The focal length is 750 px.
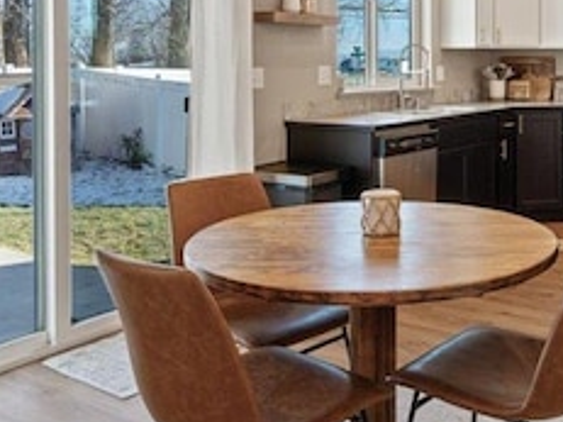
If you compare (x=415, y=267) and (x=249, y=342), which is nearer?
(x=415, y=267)

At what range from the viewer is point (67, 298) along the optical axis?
146 inches

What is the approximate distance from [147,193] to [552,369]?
270 centimetres

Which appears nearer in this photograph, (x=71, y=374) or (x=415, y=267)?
(x=415, y=267)

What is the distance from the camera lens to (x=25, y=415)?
3.11m

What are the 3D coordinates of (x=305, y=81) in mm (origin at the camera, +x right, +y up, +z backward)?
(157, 786, -4555)

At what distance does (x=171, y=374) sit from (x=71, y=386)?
1.76 m

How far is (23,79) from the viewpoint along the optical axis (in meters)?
3.48

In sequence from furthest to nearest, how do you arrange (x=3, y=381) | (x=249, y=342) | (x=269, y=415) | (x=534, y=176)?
1. (x=534, y=176)
2. (x=3, y=381)
3. (x=249, y=342)
4. (x=269, y=415)

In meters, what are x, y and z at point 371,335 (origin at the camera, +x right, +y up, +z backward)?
(0.26, -0.34, -2.17)

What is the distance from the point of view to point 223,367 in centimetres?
166

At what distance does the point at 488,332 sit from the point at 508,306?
6.11 feet

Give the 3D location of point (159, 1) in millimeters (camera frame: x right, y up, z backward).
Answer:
(-594, 1059, -3849)

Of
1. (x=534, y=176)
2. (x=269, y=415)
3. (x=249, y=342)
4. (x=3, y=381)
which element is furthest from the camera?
(x=534, y=176)

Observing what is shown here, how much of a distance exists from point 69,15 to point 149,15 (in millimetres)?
445

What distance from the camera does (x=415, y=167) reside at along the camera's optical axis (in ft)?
14.5

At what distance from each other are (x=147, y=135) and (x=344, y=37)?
66.4 inches

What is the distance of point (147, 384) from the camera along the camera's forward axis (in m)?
1.78

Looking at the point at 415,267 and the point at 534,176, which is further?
the point at 534,176

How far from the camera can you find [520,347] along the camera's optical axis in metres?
2.07

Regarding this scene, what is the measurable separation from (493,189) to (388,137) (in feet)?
5.51

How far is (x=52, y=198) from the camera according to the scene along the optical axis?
361 centimetres

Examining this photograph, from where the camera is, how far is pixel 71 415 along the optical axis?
3.07 metres
